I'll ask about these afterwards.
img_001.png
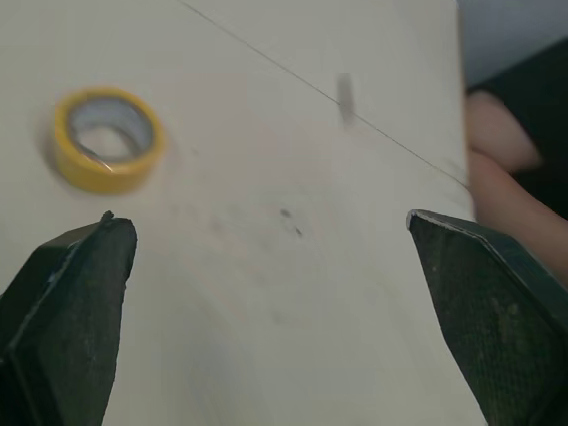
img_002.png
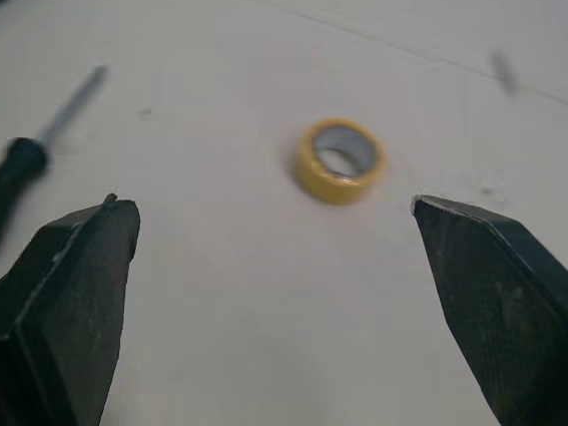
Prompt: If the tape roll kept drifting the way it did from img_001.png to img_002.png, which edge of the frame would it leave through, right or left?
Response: right

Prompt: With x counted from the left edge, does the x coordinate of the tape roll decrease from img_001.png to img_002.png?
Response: no

